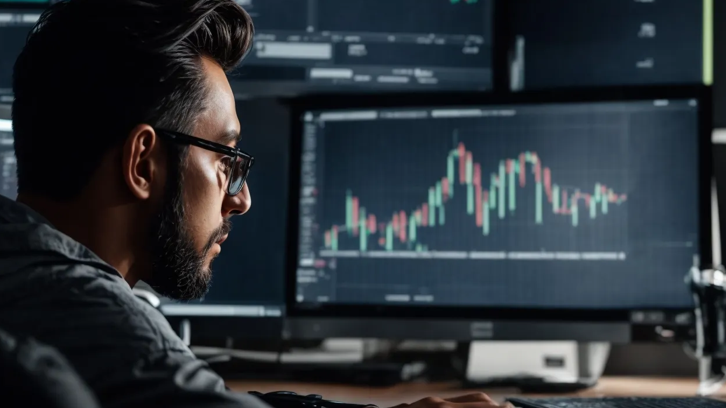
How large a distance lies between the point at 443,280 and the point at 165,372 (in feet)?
3.48

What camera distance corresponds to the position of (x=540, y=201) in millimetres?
1701

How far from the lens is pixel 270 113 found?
6.32 feet

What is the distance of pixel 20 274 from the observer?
77cm

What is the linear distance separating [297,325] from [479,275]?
36 cm

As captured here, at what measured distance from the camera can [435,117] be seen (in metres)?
1.75

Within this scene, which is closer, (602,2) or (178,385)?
(178,385)

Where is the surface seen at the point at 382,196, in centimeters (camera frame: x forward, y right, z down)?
(175, 4, -2)

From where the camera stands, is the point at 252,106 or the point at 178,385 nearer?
the point at 178,385

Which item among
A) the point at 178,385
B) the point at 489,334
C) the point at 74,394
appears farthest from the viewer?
the point at 489,334

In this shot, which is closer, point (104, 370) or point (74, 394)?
point (74, 394)

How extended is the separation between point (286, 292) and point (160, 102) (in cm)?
79

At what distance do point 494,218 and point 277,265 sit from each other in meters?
0.46

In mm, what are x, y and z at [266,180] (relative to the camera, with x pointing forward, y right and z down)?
(1901, -204, -48)

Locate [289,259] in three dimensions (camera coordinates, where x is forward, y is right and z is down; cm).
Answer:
(176, -14, 11)

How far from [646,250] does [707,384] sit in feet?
0.89

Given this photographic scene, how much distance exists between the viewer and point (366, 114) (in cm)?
177

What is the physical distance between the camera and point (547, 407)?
1.26 m

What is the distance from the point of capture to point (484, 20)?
1.95 meters

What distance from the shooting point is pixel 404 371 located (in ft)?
5.51

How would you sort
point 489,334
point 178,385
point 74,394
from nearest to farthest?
1. point 74,394
2. point 178,385
3. point 489,334

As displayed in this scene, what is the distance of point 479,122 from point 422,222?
22 centimetres

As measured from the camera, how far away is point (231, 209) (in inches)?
48.5
